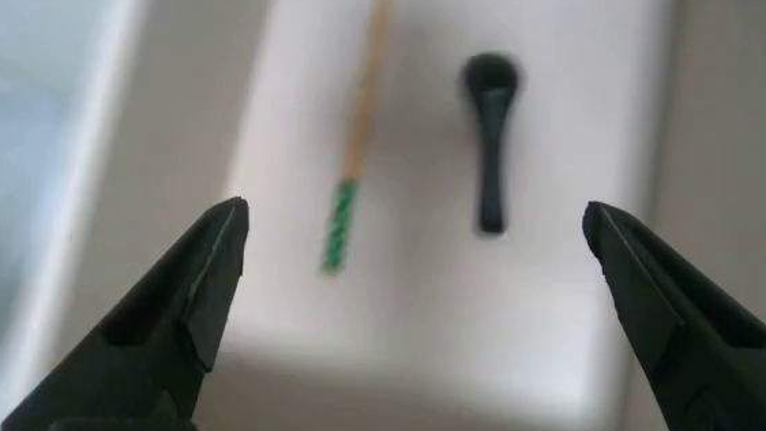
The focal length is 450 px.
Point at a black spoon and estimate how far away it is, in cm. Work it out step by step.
Position in the image: (489, 68)
Edges: (491, 53), (491, 233)
Span in the image = 233 - 53 = 180 px
True span ≈ 14.3 cm
Distance from the camera = focal length * true span / span in the image = 450 * 14.3 / 180 = 35.8 cm
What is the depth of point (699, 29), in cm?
31.1
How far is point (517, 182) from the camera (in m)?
0.361
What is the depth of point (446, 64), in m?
0.371
